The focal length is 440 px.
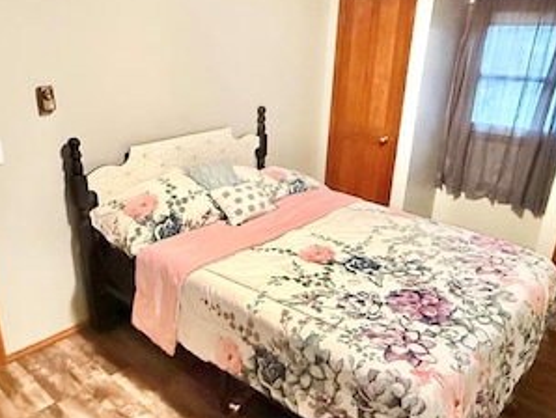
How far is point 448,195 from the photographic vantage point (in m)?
3.92

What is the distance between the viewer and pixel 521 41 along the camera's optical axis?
3.27 meters

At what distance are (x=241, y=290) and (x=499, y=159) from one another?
8.53 ft

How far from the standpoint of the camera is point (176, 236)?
91.2 inches

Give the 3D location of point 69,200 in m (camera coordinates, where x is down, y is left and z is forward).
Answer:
(-0.04, 1.15, 2.35)

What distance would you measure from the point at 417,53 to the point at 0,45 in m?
2.64

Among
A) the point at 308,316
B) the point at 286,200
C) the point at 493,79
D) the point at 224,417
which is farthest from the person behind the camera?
the point at 493,79

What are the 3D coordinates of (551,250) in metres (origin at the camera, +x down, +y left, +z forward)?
(0.29, -1.79, 3.06)

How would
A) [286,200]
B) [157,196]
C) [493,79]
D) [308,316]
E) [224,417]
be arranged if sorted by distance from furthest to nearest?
[493,79] → [286,200] → [157,196] → [224,417] → [308,316]

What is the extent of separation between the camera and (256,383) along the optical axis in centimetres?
176

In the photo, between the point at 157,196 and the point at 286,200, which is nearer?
the point at 157,196

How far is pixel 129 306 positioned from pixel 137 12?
167 centimetres

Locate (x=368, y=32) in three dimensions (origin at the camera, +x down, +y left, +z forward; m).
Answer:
(-1.34, -0.67, 3.51)

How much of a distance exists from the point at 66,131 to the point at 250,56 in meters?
1.44

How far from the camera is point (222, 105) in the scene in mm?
3066

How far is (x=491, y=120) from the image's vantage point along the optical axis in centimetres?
351

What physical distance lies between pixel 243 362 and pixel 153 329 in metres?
0.60

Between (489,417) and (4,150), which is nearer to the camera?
(489,417)

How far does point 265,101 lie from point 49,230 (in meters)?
1.83

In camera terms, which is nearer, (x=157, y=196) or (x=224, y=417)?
(x=224, y=417)

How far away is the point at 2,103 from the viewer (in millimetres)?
1987

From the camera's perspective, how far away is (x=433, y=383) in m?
1.40

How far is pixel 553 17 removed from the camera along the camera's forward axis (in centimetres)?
311
